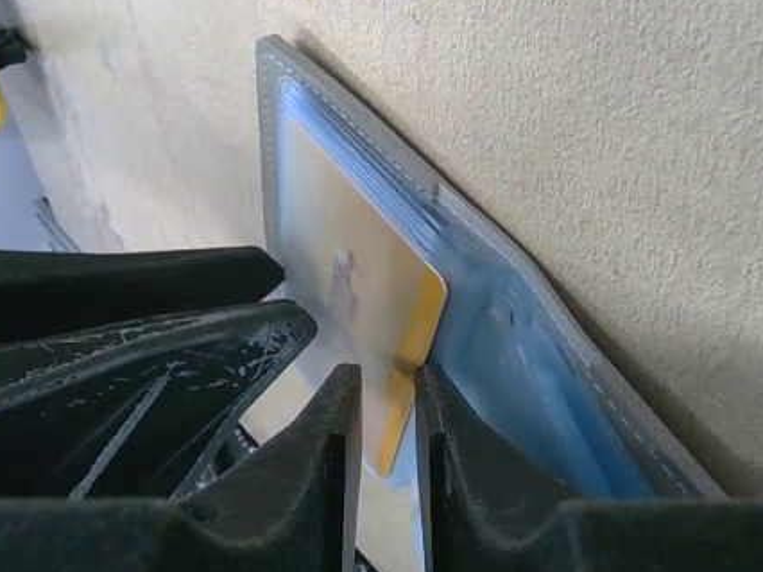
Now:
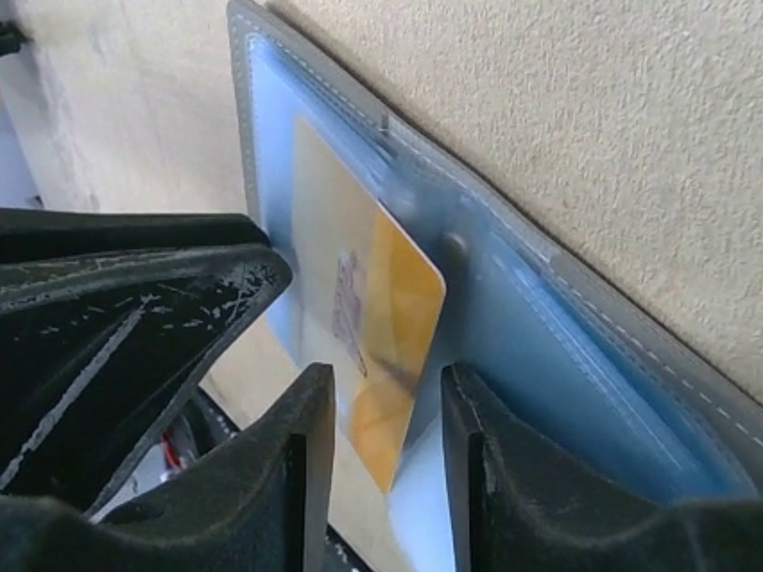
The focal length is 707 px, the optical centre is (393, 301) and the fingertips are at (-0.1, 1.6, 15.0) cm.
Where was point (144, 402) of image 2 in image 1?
[170, 459]
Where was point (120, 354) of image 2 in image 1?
[147, 420]
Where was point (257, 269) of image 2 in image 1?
[282, 327]
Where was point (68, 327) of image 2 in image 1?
[94, 398]
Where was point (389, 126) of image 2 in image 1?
[439, 195]
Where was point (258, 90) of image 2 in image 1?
[287, 132]
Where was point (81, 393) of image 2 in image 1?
[109, 462]
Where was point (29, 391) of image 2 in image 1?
[57, 461]
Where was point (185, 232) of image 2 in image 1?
[204, 276]
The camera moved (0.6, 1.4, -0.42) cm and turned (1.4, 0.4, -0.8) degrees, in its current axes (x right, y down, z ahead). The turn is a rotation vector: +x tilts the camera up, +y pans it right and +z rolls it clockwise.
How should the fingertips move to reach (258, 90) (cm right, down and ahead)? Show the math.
Match in image 1: (287, 132)
Lens distortion: small
Without the rotation = (287, 132) rotated by (-1.4, -0.4, 0.8) degrees = (285, 149)
Shift in y = 149 - 90 = 59 px
Pixels from centre = 149 - 301 = -152 px
Depth = (focal length * move down - pixels from centre * move ahead) / shift = (707 * 1.4 - (-152) * (-0.42)) / 59 = (989.8 - 63.84) / 59 = 925.96 / 59 = 15.7 cm
Right of the camera = (x - centre x) * depth / focal length = (258 - 393) * 15.7 / 707 = -3.0 cm
Down from the camera = (y - centre y) * depth / focal length = (90 - 301) * 15.7 / 707 = -4.7 cm
Offset = (right, down, depth) - fingertips = (-3.0, -4.7, 15.7) - (-0.1, 1.6, 15.0) = (-2.9, -6.3, 0.7) cm
If I closed now, would that point be between the fingertips? no
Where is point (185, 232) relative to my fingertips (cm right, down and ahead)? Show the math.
Match in image 1: (204, 276)
Lens distortion: small
Without the rotation = (204, 276) rotated by (-1.4, -0.4, 0.8) degrees = (199, 291)
Shift in y = 291 - 232 = 59 px
Pixels from centre = 291 - 301 = -10 px
Depth = (focal length * move down - pixels from centre * move ahead) / shift = (707 * 1.4 - (-10) * (-0.42)) / 59 = (989.8 - 4.2) / 59 = 985.6 / 59 = 16.7 cm
Right of the camera = (x - centre x) * depth / focal length = (185 - 393) * 16.7 / 707 = -4.9 cm
Down from the camera = (y - centre y) * depth / focal length = (232 - 301) * 16.7 / 707 = -1.6 cm
Offset = (right, down, depth) - fingertips = (-4.9, -1.6, 16.7) - (-0.1, 1.6, 15.0) = (-4.8, -3.2, 1.7) cm
If I closed now, would that point be between the fingertips? no
